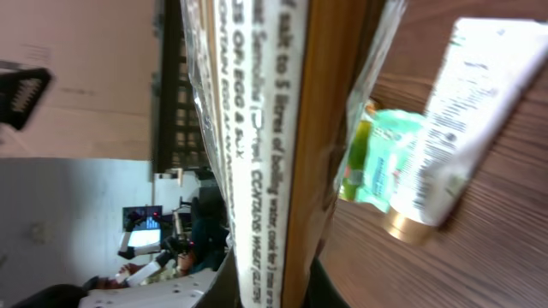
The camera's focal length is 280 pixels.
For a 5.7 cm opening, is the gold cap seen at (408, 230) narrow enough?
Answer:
yes
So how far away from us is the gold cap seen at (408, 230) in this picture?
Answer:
26.9 cm
